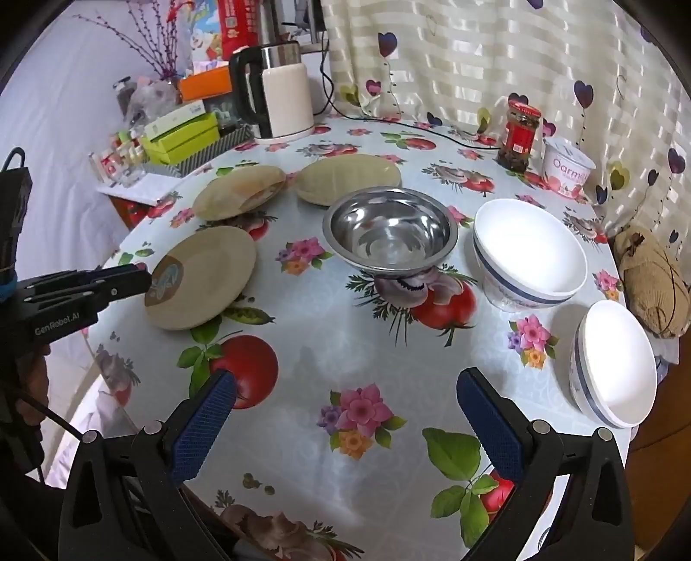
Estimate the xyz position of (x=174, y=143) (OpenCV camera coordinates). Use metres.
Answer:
(-0.383, -0.337, 0.434)

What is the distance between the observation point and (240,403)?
0.186 meters

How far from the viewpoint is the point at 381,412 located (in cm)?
17.7

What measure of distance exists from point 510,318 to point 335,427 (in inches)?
7.12

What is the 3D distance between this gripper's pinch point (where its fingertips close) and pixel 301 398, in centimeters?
8.0

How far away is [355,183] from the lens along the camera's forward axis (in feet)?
1.151

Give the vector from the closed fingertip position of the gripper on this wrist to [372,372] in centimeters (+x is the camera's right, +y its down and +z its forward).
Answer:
(2.0, 2.4, 6.7)

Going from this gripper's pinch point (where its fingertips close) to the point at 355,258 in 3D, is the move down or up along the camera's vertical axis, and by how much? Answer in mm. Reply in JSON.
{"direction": "up", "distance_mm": 65}

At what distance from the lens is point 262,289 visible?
254 mm

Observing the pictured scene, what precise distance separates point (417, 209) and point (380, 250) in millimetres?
62

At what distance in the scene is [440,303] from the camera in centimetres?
22.9

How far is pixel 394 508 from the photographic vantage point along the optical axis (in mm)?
132

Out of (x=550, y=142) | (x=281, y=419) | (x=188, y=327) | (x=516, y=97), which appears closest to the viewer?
(x=281, y=419)

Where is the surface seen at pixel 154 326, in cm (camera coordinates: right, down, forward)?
(-20.8, 3.6, 23.5)

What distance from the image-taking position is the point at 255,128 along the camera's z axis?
0.485 meters

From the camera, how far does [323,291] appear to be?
9.71 inches

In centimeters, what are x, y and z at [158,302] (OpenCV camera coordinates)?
(-20.9, 1.0, 24.5)

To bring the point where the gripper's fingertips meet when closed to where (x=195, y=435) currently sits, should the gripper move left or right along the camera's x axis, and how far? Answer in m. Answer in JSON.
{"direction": "left", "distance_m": 0.050}

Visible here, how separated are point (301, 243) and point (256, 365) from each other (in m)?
0.145

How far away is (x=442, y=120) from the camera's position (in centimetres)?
50.4

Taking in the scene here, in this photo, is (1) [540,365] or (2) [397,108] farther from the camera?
(2) [397,108]

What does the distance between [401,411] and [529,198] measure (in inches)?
15.14

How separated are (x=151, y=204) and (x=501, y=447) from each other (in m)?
0.652

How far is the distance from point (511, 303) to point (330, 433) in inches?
7.89

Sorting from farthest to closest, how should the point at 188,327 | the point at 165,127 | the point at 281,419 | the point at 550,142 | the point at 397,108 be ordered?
the point at 397,108 → the point at 165,127 → the point at 550,142 → the point at 188,327 → the point at 281,419

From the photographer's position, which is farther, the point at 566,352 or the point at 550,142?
the point at 550,142

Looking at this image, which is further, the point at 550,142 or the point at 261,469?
the point at 550,142
